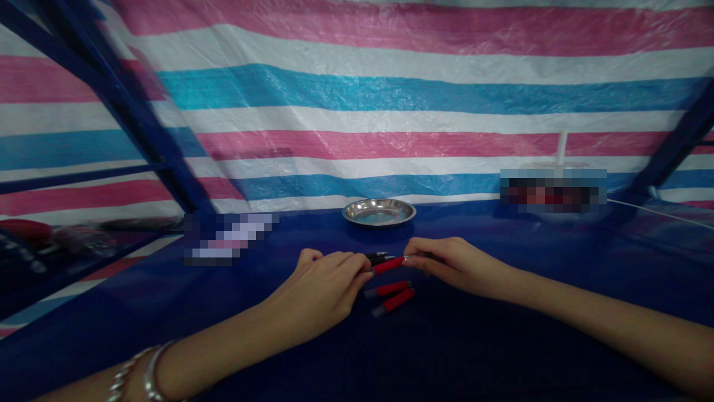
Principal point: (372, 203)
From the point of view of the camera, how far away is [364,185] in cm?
43.3

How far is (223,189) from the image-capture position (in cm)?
42.9

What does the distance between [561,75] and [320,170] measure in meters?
0.596

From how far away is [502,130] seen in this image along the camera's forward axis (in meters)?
0.443

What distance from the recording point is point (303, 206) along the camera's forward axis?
49.5 cm

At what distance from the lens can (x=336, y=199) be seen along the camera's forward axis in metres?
0.488

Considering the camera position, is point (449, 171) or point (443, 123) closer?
point (443, 123)

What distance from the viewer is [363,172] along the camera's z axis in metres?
0.420

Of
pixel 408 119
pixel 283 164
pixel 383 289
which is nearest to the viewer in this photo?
pixel 383 289

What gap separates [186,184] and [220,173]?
0.259 ft

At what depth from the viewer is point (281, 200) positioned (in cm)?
47.7

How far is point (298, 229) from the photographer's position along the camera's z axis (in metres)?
0.524

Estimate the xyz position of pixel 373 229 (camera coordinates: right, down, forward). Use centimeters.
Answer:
(0.2, 7.0, 36.8)

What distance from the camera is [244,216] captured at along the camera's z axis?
1.570 ft

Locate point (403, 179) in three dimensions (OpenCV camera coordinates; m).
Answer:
(0.081, -0.082, 0.466)

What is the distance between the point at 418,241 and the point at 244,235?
458mm

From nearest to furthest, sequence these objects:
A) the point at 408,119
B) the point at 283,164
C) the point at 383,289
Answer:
the point at 383,289
the point at 408,119
the point at 283,164

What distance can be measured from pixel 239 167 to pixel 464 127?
535 millimetres

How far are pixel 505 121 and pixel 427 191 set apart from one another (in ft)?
0.927

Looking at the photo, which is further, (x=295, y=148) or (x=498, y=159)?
(x=498, y=159)

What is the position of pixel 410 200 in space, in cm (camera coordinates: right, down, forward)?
(10.5, -1.3, 50.3)

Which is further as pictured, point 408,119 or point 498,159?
point 498,159

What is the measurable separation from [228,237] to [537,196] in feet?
3.073
